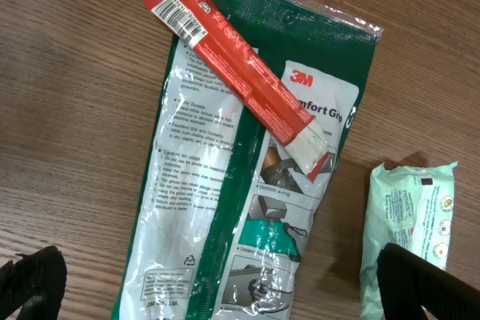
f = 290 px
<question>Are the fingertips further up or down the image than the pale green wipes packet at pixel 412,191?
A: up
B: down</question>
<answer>B</answer>
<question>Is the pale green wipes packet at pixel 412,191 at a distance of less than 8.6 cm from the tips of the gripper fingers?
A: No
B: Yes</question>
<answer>A</answer>
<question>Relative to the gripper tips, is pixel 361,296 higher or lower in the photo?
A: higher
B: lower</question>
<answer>B</answer>
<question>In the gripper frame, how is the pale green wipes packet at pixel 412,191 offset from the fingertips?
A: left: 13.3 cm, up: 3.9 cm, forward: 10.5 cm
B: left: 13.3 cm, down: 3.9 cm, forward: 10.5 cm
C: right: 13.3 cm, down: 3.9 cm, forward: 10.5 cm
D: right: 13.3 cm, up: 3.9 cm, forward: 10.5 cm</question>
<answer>C</answer>
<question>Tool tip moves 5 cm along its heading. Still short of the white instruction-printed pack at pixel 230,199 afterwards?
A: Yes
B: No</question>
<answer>A</answer>
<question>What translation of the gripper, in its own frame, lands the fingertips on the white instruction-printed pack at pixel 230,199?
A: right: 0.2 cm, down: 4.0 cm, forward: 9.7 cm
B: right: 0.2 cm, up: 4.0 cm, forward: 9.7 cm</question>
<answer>A</answer>
